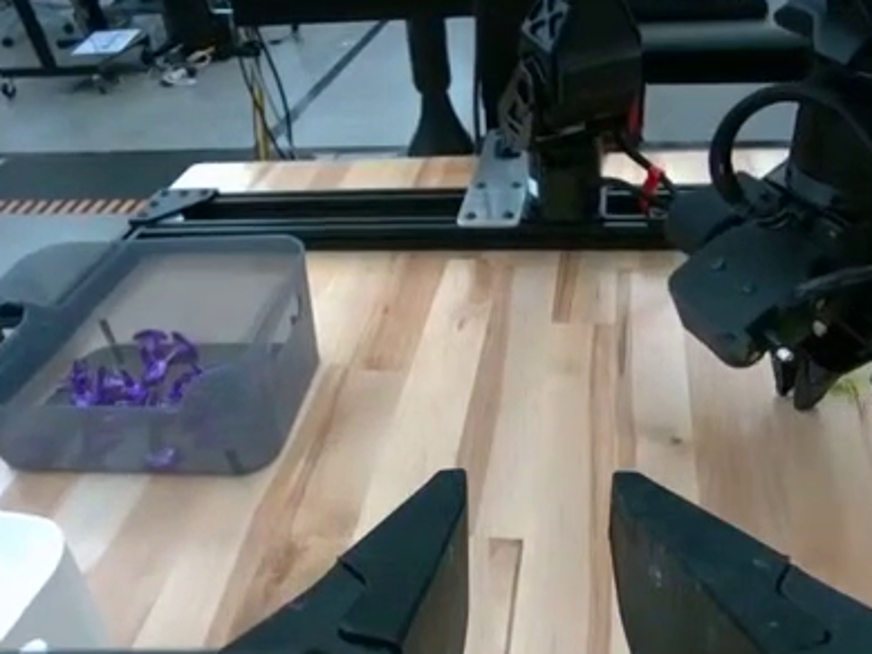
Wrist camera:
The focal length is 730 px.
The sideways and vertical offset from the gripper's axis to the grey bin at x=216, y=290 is 18.7 centimetres to the left and 5.8 centimetres down.
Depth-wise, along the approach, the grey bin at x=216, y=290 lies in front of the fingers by 38.6 centimetres.
